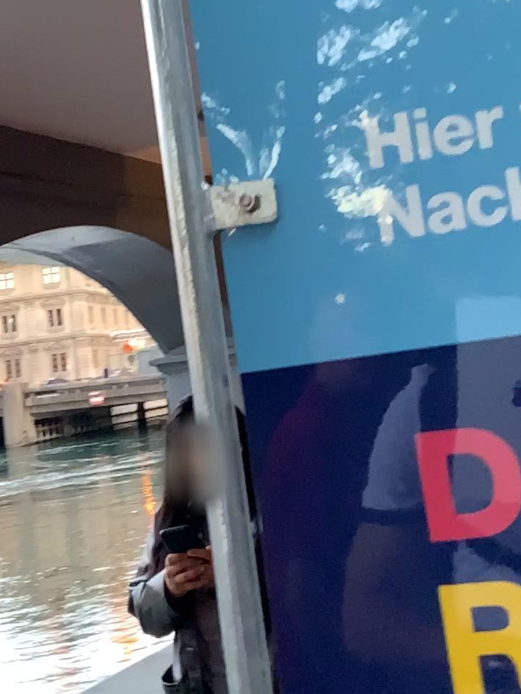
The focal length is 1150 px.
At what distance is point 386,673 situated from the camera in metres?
0.76

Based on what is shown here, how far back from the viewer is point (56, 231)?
9.17ft

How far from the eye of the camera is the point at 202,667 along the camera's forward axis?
2547 millimetres

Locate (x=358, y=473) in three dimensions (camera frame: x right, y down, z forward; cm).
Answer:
(6, 8, 76)

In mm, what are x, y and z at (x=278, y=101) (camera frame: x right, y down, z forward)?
(12, -166, 770)

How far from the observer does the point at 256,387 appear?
78 centimetres

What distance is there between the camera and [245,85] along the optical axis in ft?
2.55

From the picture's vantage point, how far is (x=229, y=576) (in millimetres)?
789

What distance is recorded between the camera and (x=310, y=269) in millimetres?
767

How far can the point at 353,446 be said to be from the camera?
76 centimetres

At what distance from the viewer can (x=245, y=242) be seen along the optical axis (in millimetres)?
774
